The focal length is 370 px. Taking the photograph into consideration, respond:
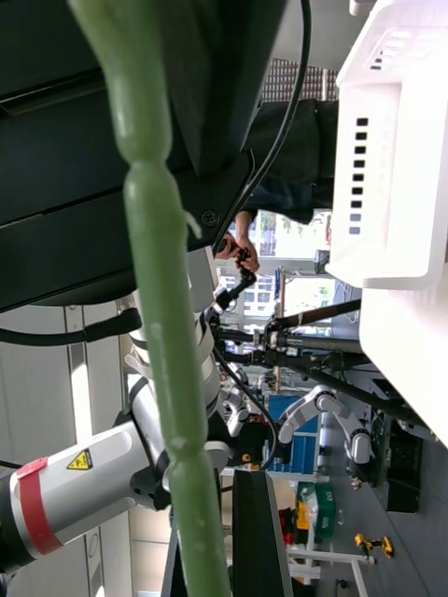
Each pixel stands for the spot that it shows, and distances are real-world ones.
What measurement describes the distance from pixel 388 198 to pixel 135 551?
243.17 inches

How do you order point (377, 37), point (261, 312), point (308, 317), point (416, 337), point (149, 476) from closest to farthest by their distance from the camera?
point (149, 476) < point (377, 37) < point (416, 337) < point (308, 317) < point (261, 312)

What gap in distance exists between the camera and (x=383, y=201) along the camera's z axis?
27.24 inches

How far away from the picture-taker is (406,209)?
617mm

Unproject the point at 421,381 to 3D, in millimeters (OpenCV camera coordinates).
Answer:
(312, 126, 562)

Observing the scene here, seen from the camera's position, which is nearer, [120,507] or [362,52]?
[120,507]

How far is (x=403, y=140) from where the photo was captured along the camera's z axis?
64.1 centimetres

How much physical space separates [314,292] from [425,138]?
435.1cm

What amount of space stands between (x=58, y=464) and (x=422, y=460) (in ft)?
7.619

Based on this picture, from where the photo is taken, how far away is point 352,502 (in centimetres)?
347.0

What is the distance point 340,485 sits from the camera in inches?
156.83

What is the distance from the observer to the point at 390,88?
2.150 feet

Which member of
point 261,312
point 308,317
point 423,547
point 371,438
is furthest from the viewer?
point 261,312

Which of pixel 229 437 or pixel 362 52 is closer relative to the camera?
pixel 229 437

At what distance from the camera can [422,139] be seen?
567 millimetres

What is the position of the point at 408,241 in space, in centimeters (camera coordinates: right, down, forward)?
(31.4, -9.8, 60.6)

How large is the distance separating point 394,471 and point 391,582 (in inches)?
36.15

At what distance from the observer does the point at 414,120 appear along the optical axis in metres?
0.598

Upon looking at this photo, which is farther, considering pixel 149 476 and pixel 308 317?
pixel 308 317

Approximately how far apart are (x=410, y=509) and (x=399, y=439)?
1.344 ft

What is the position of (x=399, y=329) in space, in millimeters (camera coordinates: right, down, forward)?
(327, 55, 665)

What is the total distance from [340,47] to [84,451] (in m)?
2.071

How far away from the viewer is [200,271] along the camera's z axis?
0.916 ft
